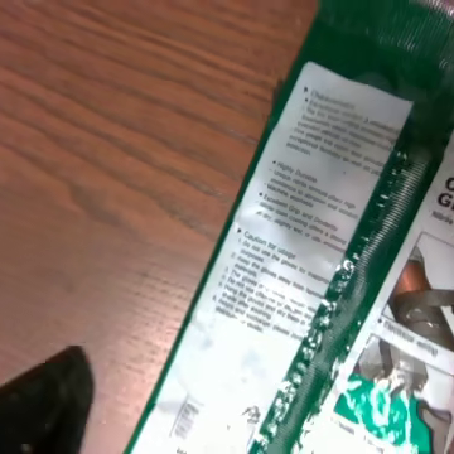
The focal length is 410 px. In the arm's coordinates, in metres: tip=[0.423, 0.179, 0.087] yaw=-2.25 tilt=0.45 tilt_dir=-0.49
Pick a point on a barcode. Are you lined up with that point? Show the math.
Barcode: at (191, 409)
Where the gripper would land: (301, 309)
Offset right in the image ≈ -0.050 m
Offset up in the image ≈ -0.048 m
Image right, in the arm's axes = (cos(yaw), sin(yaw)) = (cos(-2.25), sin(-2.25)) = (-0.628, -0.778)
Image up, in the arm's axes = (-sin(yaw), cos(yaw)) = (0.778, -0.628)
Move = offset right * image right + offset up * image up = -0.050 * (-0.628, -0.778) + (-0.048) * (0.778, -0.628) = (-0.006, 0.069) m
Goal = tip + move = (0.423, 0.179) + (-0.006, 0.069) = (0.417, 0.248) m
Distance to move = sqrt((-0.006)^2 + 0.069^2) = 0.069 m
Lined up (within 0.02 m)? 0.069 >= 0.02, so no
